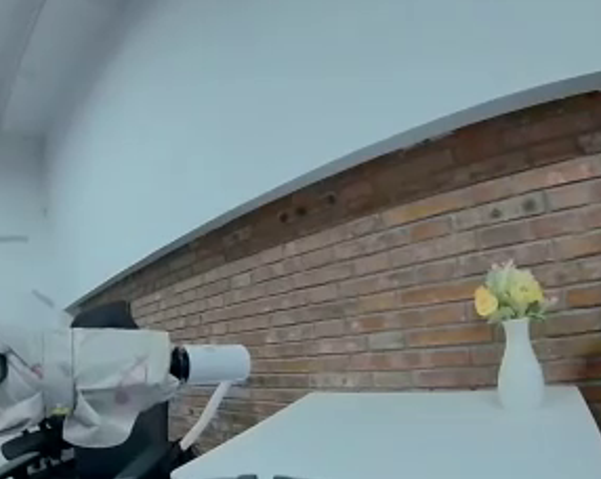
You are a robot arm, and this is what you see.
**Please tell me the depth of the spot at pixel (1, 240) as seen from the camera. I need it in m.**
2.164m

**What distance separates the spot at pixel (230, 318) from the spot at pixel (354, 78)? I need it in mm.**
994mm

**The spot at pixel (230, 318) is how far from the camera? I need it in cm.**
130.6cm

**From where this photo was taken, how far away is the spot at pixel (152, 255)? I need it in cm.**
144.1cm

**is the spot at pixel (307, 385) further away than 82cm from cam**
yes

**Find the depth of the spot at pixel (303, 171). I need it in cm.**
96.5cm

